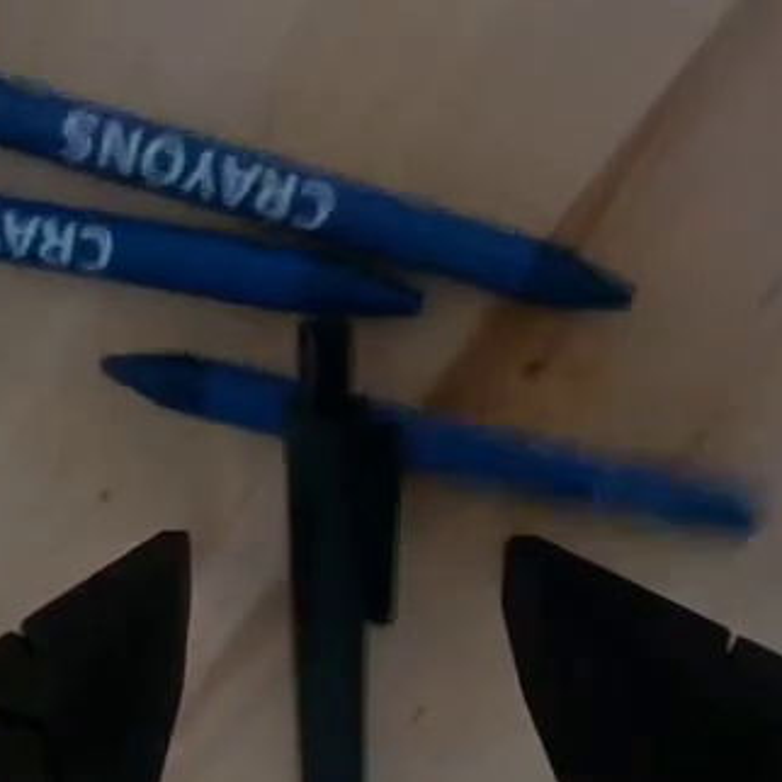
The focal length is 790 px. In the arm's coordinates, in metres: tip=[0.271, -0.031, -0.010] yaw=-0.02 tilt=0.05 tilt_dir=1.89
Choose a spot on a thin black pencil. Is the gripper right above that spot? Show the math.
Thin black pencil: at (331, 603)
Where the gripper would land: (359, 578)
Error right in the image: about -0.004 m
Error up in the image: about -0.003 m
Image right, in the arm's axes = (cos(yaw), sin(yaw)) = (cos(-0.02), sin(-0.02)) = (1.000, -0.020)
Image up, in the arm's axes = (-sin(yaw), cos(yaw)) = (0.020, 1.000)
Move = error right * image right + error up * image up = -0.004 * (1.000, -0.020) + (-0.003) * (0.020, 1.000) = (-0.004, -0.003) m
Target = tip + move = (0.271, -0.031) + (-0.004, -0.003) = (0.267, -0.034) m
Distance to move = sqrt((-0.004)^2 + (-0.003)^2) = 0.005 m
Lined up (within 0.02 m)? 0.005 < 0.02, so yes
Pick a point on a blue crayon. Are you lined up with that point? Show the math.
Blue crayon: at (479, 452)
Where the gripper would land: (359, 578)
Error right in the image: about 0.015 m
Error up in the image: about 0.018 m
Image right, in the arm's axes = (cos(yaw), sin(yaw)) = (cos(-0.02), sin(-0.02)) = (1.000, -0.020)
Image up, in the arm's axes = (-sin(yaw), cos(yaw)) = (0.020, 1.000)
Move = error right * image right + error up * image up = 0.015 * (1.000, -0.020) + 0.018 * (0.020, 1.000) = (0.015, 0.018) m
Target = tip + move = (0.271, -0.031) + (0.015, 0.018) = (0.286, -0.013) m
Distance to move = sqrt(0.015^2 + 0.018^2) = 0.023 m
Lined up (within 0.02 m)? 0.023 >= 0.02, so no
